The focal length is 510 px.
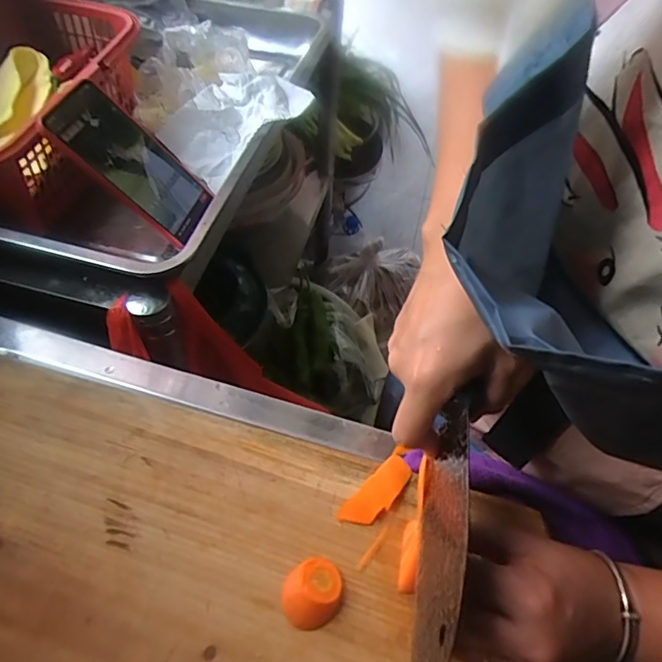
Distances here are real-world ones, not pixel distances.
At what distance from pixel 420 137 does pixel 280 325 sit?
95.6 cm

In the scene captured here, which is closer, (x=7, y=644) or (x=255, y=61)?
(x=7, y=644)

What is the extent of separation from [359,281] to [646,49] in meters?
0.91

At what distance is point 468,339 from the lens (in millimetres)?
266

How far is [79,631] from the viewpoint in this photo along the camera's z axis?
294 mm

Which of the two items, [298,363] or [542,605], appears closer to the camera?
[542,605]

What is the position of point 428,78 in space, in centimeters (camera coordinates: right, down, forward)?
(32.5, -84.1, 169.5)

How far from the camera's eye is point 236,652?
0.29 meters

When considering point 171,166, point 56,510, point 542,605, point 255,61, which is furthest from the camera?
point 255,61

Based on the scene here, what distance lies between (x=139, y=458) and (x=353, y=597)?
171mm

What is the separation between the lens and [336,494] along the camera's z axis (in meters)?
0.35

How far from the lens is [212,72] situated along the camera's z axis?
0.62 metres

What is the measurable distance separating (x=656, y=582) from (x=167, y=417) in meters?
0.32

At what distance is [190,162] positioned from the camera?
1.800 feet

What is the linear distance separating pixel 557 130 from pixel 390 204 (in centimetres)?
149.3

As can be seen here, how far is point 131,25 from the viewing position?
502 mm

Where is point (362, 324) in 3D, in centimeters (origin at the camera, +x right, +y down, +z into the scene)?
(6.2, -1.3, 100.0)

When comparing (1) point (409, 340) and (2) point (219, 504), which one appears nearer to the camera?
(1) point (409, 340)

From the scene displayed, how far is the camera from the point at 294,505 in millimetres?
341

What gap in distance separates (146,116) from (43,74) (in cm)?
10.4

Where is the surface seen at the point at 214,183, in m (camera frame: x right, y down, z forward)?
(-0.128, -0.162, 0.554)

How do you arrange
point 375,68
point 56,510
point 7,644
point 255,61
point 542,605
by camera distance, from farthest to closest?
point 375,68 > point 255,61 > point 56,510 > point 7,644 > point 542,605

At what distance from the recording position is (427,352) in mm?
272
